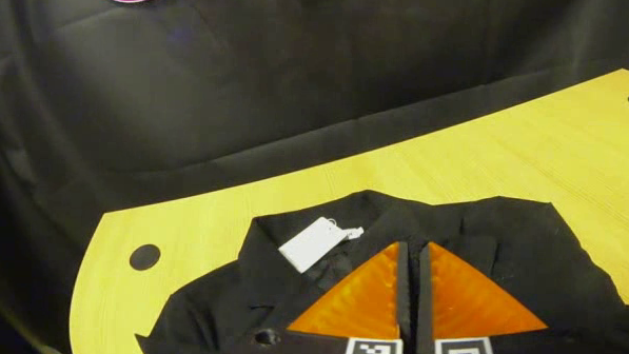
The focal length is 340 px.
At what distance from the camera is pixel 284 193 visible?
1.427 feet

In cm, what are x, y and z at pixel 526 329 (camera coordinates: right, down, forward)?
(5.7, 5.8, 7.8)

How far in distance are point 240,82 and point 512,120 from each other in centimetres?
44.7

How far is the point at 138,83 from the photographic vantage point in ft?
1.709

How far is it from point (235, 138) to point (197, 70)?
6.11 inches

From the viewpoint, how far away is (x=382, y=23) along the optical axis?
497 millimetres

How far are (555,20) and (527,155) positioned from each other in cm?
43.2

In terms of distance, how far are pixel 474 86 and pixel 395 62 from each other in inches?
7.44

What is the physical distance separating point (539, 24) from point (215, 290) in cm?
75.1

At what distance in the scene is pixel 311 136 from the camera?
0.622 metres

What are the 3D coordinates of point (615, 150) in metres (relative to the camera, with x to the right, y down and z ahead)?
(0.371, -0.015, 0.293)

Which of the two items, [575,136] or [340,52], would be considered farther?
[340,52]

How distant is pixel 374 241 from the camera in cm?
29.0

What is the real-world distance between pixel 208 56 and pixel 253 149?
0.207 metres

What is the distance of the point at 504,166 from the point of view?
0.351 m

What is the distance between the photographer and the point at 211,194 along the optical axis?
472 millimetres

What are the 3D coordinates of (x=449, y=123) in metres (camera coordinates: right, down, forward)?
(0.279, -0.122, 0.643)

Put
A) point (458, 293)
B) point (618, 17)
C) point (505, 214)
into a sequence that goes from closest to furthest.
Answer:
point (458, 293), point (505, 214), point (618, 17)

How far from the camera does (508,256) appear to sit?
0.235 metres

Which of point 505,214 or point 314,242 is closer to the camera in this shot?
point 505,214

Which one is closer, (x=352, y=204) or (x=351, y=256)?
(x=351, y=256)

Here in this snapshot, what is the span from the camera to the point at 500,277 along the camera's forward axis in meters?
0.222

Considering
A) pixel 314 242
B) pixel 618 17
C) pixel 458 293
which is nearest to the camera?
pixel 458 293
